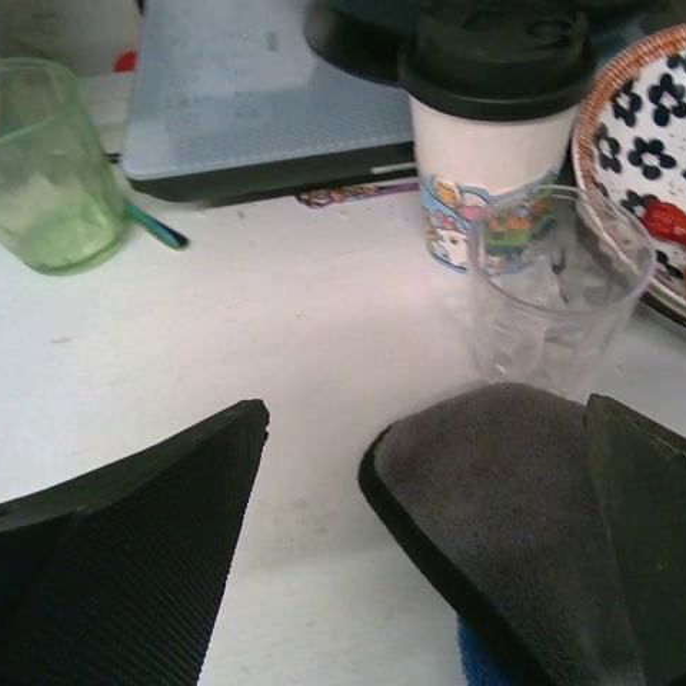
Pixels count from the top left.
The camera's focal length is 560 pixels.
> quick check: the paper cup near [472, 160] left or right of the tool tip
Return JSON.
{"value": "right"}
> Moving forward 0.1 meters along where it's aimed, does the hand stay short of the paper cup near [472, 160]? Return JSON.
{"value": true}
